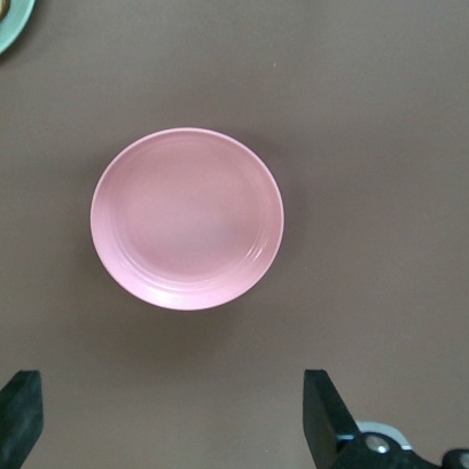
What's the minimum gripper opening that fits around the pink plate at (188, 218)?

19.8 cm or so.

what depth is the pink plate at (188, 218) at

That's 47.7 cm.

